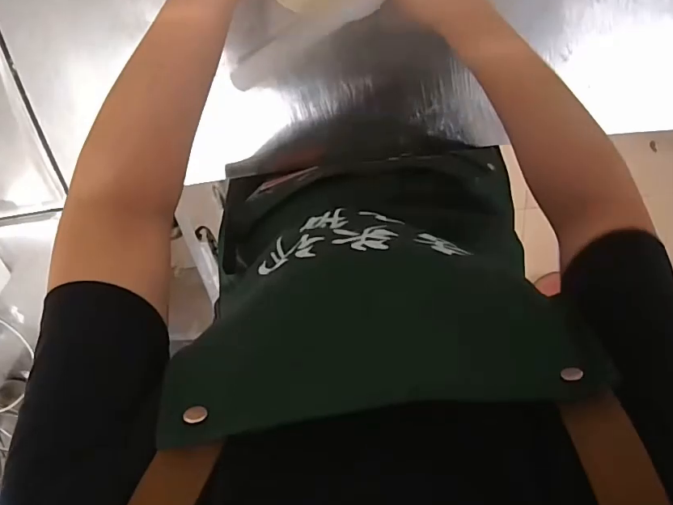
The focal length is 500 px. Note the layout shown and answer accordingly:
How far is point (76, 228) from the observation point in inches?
11.17

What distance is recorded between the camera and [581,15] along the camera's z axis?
0.42 meters

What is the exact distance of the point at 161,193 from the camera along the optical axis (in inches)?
12.46

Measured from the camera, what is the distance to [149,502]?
7.74 inches

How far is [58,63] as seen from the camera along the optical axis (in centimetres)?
46.3

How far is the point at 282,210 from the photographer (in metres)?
0.49

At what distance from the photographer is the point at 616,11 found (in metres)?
0.41

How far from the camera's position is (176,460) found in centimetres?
21.0

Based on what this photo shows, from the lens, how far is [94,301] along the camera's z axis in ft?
0.86
